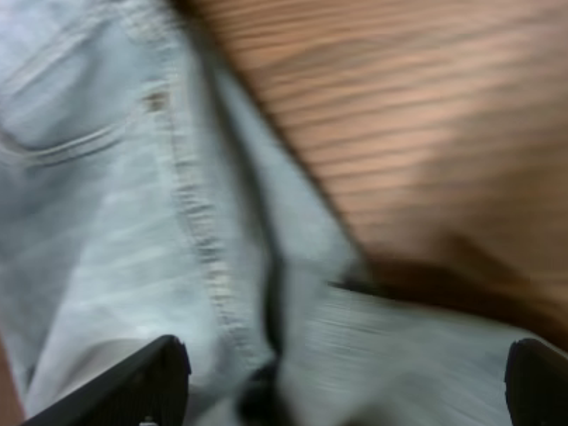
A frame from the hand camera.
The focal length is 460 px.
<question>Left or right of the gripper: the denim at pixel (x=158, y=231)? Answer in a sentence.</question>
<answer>The side of the gripper that the denim at pixel (x=158, y=231) is on is the left.</answer>
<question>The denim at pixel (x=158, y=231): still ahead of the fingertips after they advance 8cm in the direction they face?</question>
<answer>yes</answer>
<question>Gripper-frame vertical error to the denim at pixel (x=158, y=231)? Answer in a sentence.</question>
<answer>The gripper's vertical error to the denim at pixel (x=158, y=231), expressed in its own frame, is 4.0cm down.</answer>
